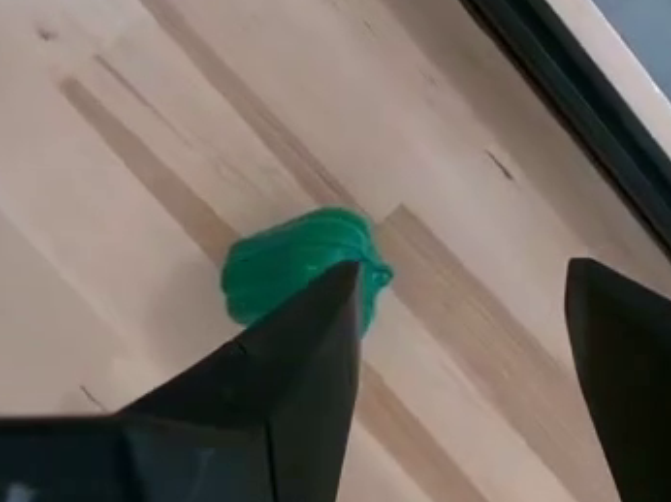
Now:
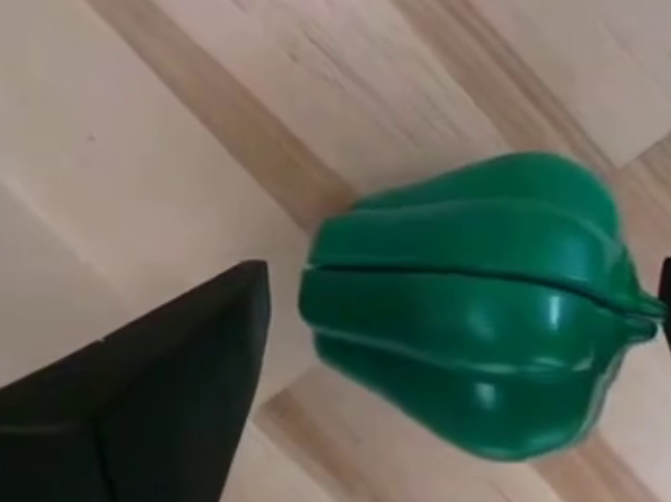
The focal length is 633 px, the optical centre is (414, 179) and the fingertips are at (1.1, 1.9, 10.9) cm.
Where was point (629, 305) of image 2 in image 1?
[377, 263]
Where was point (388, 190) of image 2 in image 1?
[257, 232]
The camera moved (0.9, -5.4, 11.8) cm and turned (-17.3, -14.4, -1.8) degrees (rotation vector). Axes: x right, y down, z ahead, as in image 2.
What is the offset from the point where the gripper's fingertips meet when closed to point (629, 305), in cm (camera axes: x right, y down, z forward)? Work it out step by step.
Match in image 1: (377, 263)
Lens distortion: small
Without the rotation = (377, 263) rotated by (17.3, 14.4, 1.8) degrees = (540, 70)
Parallax in y = 70 − 305 = -235 px
Pixels from centre = 70 − 179 = -109 px
Depth = (focal length × move down − pixels from centre × move ahead) / parallax = (633 × (-5.4) − (-109) × 11.8) / (-235) = (-3418.2 − (-1286.2)) / (-235) = -2132 / (-235) = 9.1 cm
Right of the camera = (x − centre x) × depth / focal length = (629 − 414) × 9.1 / 633 = 3.1 cm
Down from the camera = (y − centre y) × depth / focal length = (305 − 179) × 9.1 / 633 = 1.8 cm
From the fingertips = (right, down, depth) − fingertips = (3.1, 1.8, 9.1) − (1.1, 1.9, 10.9) = (2.0, -0.1, -1.8) cm
Between the fingers? maybe
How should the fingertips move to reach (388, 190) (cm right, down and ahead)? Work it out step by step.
Match in image 1: (257, 232)
Lens distortion: small
Without the rotation = (257, 232) rotated by (17.3, 14.4, 1.8) degrees = (420, 36)
Parallax in y = 36 − 190 = -154 px
Pixels from centre = 36 − 179 = -143 px
Depth = (focal length × move down − pixels from centre × move ahead) / parallax = (633 × (-5.4) − (-143) × 11.8) / (-154) = (-3418.2 − (-1687.4)) / (-154) = -1730.8 / (-154) = 11.2 cm
Right of the camera = (x − centre x) × depth / focal length = (388 − 414) × 11.2 / 633 = -0.5 cm
Down from the camera = (y − centre y) × depth / focal length = (190 − 179) × 11.2 / 633 = 0.2 cm
From the fingertips = (right, down, depth) − fingertips = (-0.5, 0.2, 11.2) − (1.1, 1.9, 10.9) = (-1.6, -1.7, 0.3) cm
Between the fingers? maybe
